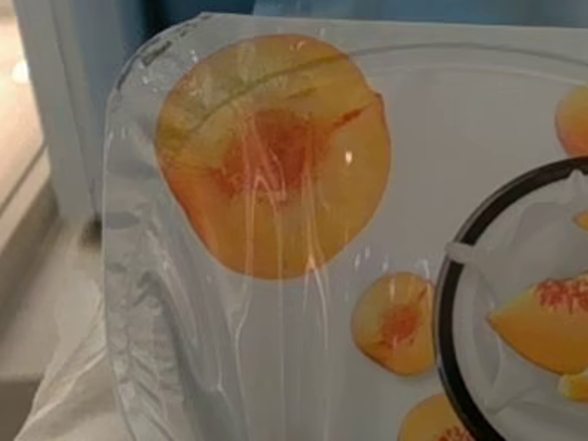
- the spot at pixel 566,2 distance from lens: 64 cm.
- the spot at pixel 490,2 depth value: 75 cm.
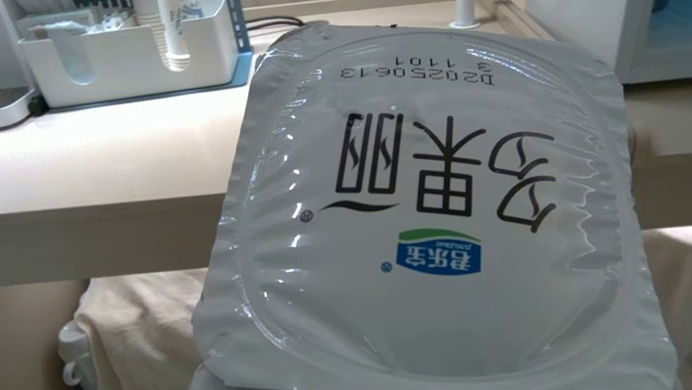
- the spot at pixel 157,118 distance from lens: 70 cm.
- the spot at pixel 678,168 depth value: 49 cm.
